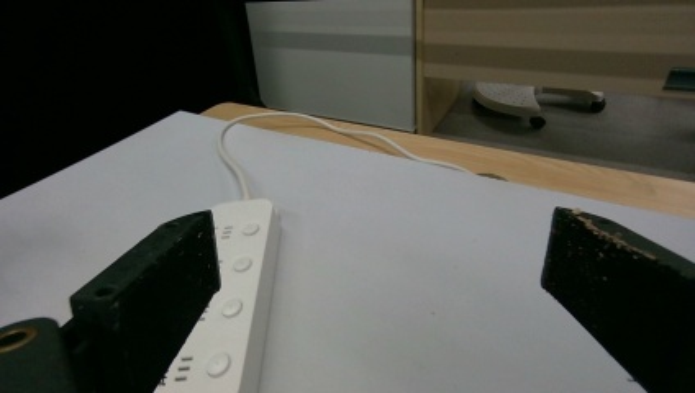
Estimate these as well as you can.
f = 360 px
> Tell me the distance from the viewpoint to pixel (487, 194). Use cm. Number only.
37.8
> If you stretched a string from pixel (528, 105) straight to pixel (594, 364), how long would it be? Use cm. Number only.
165.5
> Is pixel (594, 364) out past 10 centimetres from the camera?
Yes
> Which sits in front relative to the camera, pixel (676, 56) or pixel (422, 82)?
pixel (676, 56)
